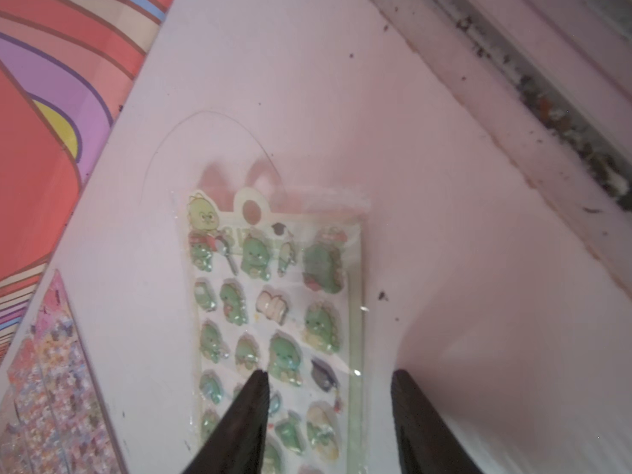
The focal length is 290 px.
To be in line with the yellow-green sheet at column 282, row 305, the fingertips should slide 0.022 metres left.
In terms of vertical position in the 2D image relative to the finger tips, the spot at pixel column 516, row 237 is further up.
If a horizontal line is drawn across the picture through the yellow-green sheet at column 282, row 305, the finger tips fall below it.
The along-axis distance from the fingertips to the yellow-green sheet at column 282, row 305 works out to 0.035 metres.
